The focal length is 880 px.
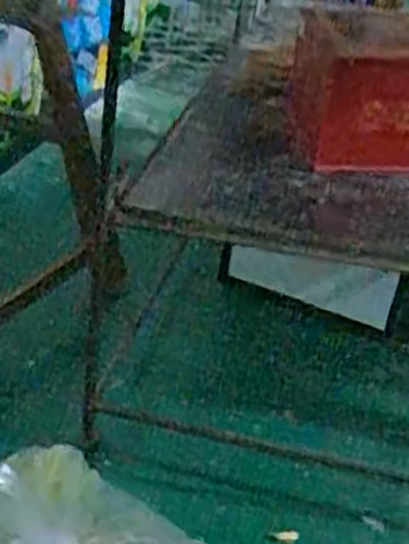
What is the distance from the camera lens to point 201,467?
96.0cm

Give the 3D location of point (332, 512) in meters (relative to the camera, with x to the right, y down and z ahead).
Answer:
(0.132, 0.247, 0.900)

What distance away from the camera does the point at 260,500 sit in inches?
36.34

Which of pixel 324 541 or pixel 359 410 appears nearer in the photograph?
pixel 324 541

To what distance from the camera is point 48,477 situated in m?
0.839

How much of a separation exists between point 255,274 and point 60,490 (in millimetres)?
523

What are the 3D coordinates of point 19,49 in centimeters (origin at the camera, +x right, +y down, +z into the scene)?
(-30.1, -36.1, 145.0)

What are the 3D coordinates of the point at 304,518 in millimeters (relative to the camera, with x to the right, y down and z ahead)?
(101, 251, 888)

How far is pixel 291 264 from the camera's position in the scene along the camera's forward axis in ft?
3.937

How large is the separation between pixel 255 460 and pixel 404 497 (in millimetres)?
155

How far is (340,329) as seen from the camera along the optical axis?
1.203 m

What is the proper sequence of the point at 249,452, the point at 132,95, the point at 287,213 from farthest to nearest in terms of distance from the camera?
the point at 132,95, the point at 249,452, the point at 287,213

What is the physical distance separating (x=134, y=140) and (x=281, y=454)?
0.963 metres

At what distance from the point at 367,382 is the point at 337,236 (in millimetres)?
384

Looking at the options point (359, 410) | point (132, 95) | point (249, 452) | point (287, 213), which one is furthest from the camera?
point (132, 95)

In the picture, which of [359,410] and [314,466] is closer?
[314,466]

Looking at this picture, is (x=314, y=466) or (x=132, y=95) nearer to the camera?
(x=314, y=466)

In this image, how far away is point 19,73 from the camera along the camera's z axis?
1498mm

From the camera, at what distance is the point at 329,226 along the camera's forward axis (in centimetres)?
80.9

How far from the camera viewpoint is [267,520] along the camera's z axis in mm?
902

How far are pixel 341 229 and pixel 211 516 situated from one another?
33.9 centimetres

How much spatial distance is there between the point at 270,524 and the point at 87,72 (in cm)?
129.9

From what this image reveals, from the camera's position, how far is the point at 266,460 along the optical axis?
0.929 meters
